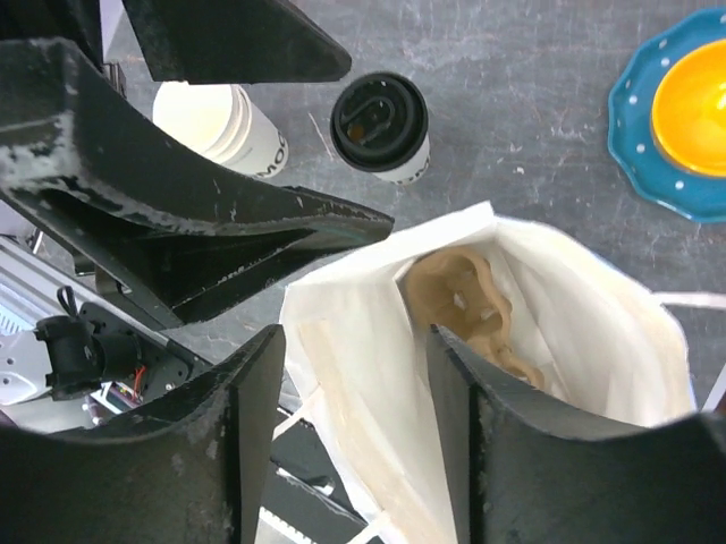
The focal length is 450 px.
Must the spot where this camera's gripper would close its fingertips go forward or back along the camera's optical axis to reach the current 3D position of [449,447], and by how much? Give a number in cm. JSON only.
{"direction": "back", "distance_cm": 3.1}

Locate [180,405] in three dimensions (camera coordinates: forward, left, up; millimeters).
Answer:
(83, 34, -25)

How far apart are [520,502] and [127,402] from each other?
25.32 inches

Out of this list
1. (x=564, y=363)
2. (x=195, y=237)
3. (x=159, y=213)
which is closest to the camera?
(x=159, y=213)

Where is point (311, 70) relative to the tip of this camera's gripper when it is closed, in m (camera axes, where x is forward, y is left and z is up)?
(0.031, 0.018, 0.103)

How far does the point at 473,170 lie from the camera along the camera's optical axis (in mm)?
475

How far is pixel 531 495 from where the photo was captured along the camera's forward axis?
0.06m

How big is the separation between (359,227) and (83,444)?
11.2cm

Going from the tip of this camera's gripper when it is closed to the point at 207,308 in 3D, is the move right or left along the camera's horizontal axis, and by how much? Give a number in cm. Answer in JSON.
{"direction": "left", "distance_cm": 4.8}

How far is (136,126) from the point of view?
0.253ft

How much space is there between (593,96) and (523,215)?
0.14 metres

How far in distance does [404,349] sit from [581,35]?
0.37 meters

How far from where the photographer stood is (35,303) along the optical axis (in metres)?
0.65

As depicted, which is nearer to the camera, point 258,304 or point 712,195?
point 712,195

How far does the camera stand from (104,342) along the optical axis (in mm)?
531

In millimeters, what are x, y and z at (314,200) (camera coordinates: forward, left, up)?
(128, 13, 21)

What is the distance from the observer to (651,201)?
1.320 feet

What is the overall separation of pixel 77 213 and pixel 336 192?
0.45 meters

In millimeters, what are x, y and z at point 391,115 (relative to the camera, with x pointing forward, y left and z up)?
(377, -26, 135)

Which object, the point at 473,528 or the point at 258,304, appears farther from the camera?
the point at 258,304

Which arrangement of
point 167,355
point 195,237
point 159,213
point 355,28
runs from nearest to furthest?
1. point 159,213
2. point 195,237
3. point 355,28
4. point 167,355

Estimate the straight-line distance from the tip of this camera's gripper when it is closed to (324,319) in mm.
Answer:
139

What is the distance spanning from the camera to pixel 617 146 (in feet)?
1.37

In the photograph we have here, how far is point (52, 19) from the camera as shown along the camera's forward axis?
102 mm

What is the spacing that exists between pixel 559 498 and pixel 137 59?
74.3 centimetres

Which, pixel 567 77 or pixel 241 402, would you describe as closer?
pixel 241 402

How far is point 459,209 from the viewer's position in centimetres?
47.7
